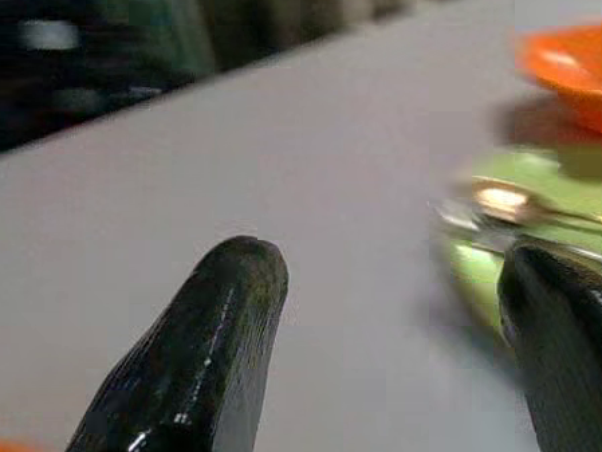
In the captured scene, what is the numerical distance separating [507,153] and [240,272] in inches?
13.28

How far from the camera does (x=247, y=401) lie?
0.077 meters

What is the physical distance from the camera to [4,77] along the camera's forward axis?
3.051 ft

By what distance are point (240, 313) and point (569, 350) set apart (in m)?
0.045

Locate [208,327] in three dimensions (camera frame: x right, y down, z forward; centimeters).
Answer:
(-1.2, 1.3, 7.0)

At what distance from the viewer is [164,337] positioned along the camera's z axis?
7.0 cm

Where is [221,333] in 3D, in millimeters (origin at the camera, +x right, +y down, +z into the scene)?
(-10, 13, 69)

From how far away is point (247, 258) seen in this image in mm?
88

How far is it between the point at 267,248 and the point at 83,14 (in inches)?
38.71

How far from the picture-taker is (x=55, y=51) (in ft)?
3.042

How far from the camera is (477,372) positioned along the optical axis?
252 millimetres

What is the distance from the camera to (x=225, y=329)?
0.230 ft

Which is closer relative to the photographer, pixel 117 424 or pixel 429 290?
pixel 117 424

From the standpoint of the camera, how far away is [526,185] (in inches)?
13.65

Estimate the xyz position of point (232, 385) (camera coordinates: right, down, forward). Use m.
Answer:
(-0.008, 0.019, 0.068)

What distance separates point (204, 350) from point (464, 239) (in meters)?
0.273

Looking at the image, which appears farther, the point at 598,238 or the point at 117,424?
the point at 598,238

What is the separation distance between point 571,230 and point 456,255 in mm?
71

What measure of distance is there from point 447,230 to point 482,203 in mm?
30

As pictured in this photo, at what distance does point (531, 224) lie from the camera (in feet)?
1.043
